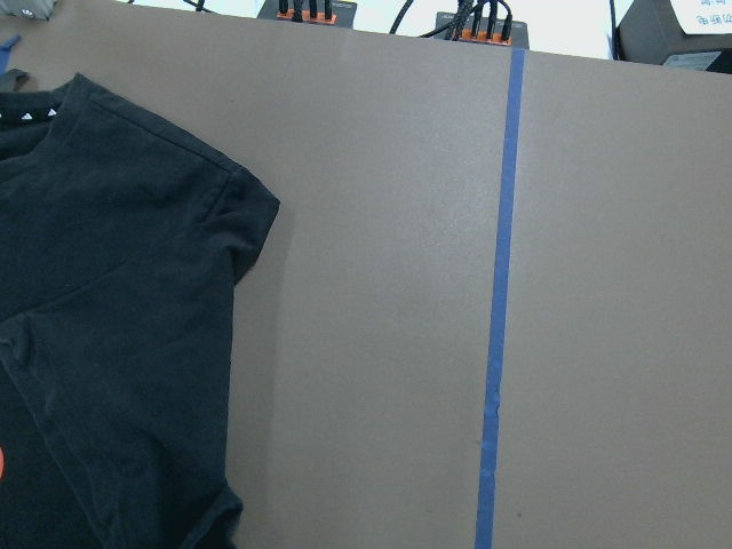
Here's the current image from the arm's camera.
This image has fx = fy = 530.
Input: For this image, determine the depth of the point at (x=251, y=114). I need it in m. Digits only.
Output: 0.405
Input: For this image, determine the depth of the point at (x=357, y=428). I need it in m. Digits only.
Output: 0.336
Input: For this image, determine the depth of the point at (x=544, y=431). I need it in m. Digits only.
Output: 0.337
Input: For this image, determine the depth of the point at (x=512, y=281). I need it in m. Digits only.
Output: 0.367
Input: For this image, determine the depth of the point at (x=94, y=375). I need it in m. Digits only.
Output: 0.335
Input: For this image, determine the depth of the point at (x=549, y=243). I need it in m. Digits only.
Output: 0.376
